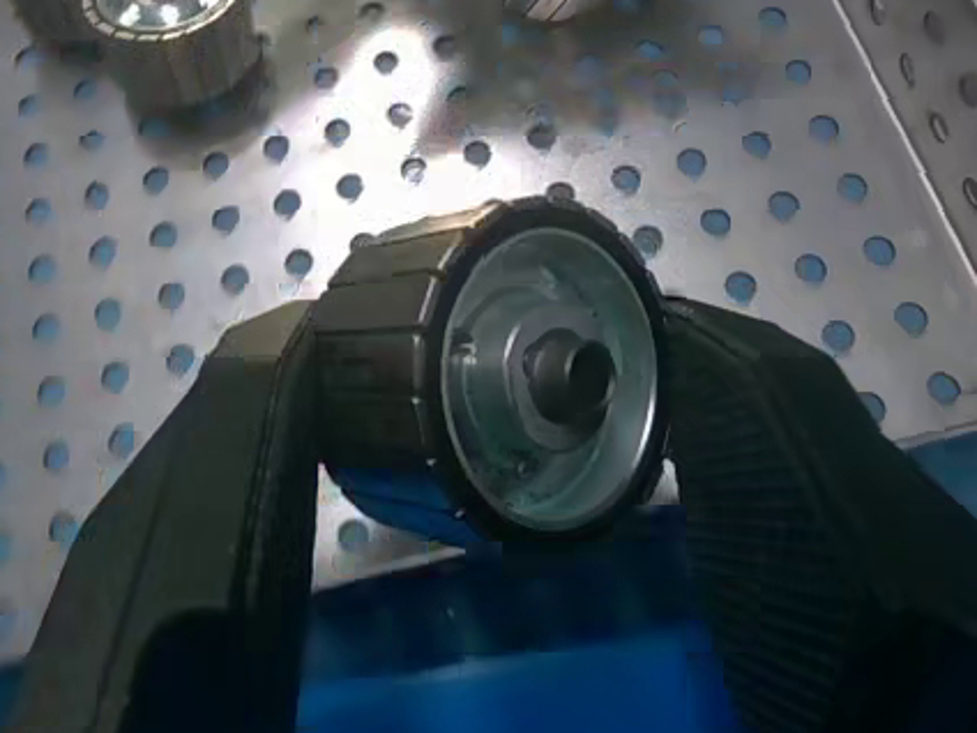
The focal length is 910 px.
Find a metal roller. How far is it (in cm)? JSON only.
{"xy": [487, 337], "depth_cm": 9.8}
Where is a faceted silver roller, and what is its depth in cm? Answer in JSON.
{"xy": [169, 14], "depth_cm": 20.8}
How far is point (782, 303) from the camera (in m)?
0.19
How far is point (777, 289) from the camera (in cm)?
18.8
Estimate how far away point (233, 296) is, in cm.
20.4
